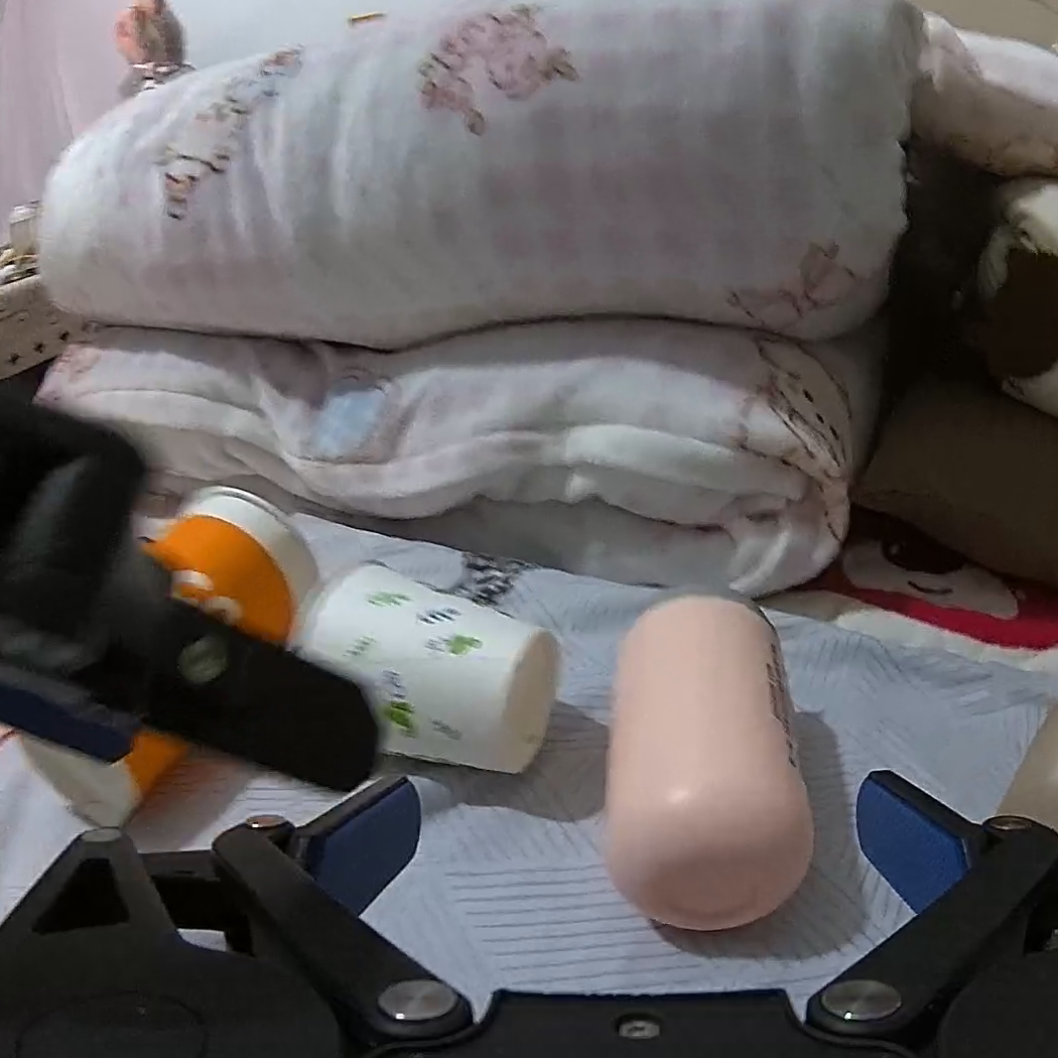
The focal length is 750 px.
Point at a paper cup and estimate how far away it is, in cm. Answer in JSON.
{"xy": [460, 680], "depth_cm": 23.9}
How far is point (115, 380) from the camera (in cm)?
42.7
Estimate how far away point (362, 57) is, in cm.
31.0
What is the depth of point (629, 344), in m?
0.362
